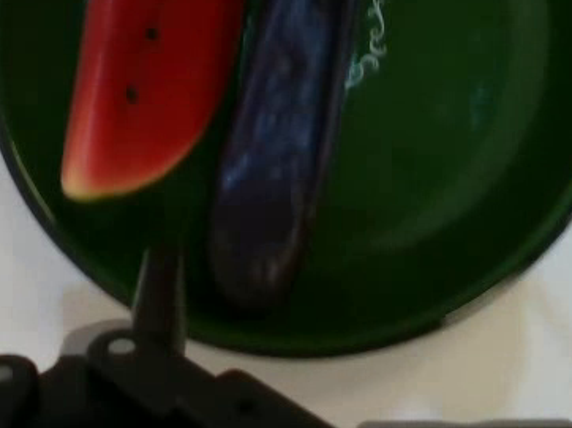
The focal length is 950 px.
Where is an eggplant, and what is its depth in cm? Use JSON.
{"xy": [280, 144], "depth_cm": 31.8}
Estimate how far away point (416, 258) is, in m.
0.329
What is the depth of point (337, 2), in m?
0.317
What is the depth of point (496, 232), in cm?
31.8
